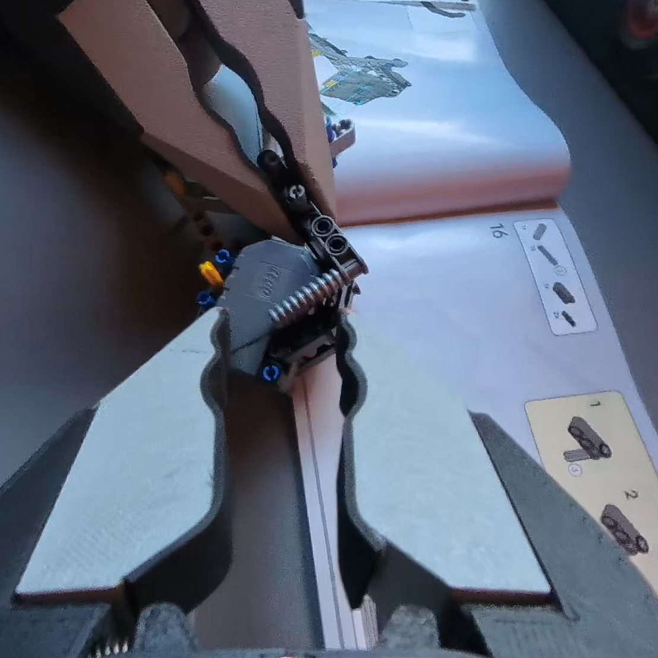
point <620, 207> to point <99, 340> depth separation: 42 mm
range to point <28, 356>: 183 mm
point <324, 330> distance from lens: 155 mm
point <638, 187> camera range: 235 mm
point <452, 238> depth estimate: 215 mm
